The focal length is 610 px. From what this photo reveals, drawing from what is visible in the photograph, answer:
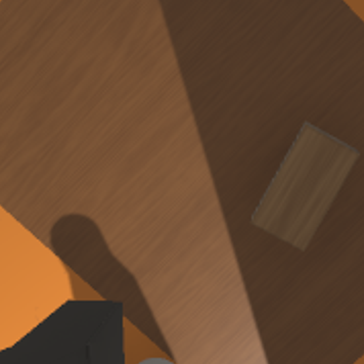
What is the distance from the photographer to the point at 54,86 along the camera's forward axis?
0.44 metres

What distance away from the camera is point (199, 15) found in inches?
16.21

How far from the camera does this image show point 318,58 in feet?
1.32

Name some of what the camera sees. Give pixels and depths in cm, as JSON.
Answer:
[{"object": "block", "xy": [305, 187], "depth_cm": 40.0}]

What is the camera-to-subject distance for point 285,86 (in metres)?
0.41

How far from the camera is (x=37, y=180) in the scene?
1.502ft
